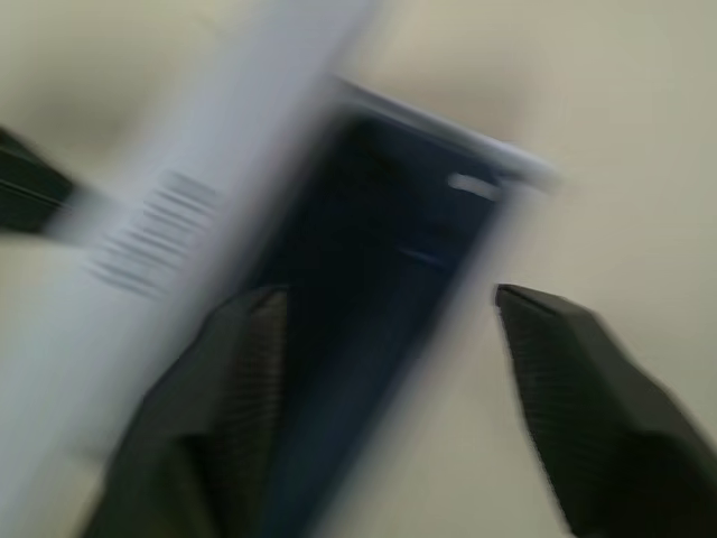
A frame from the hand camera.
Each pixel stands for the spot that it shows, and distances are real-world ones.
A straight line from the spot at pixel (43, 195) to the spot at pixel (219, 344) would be 3.3 in long.
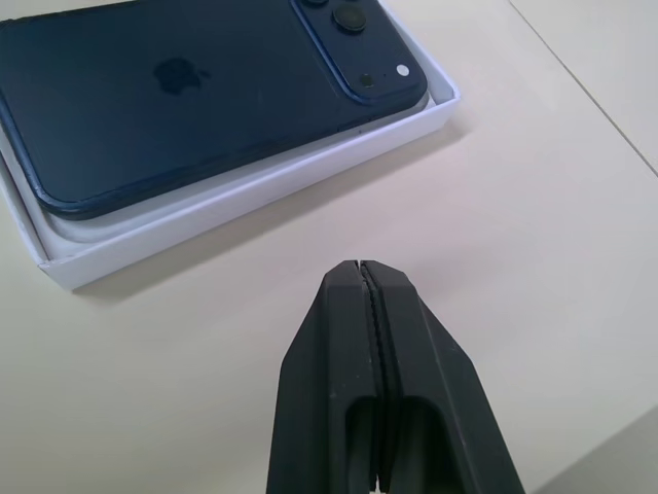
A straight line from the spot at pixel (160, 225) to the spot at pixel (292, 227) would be 2.2 in long.
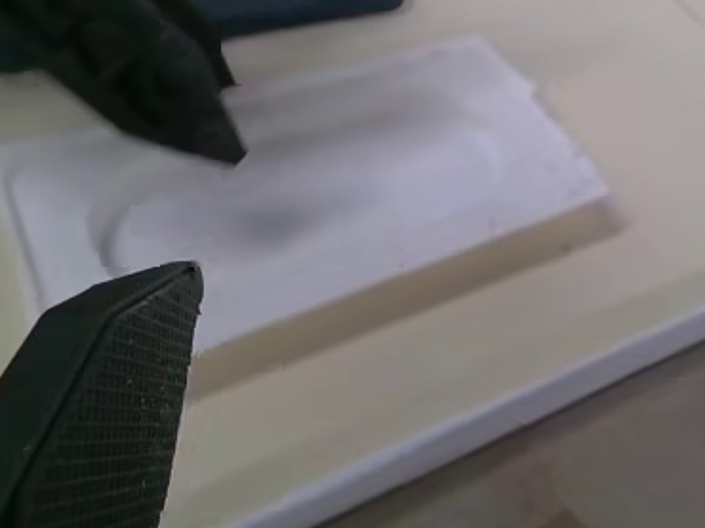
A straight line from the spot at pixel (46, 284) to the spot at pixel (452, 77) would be 6.2 in long.
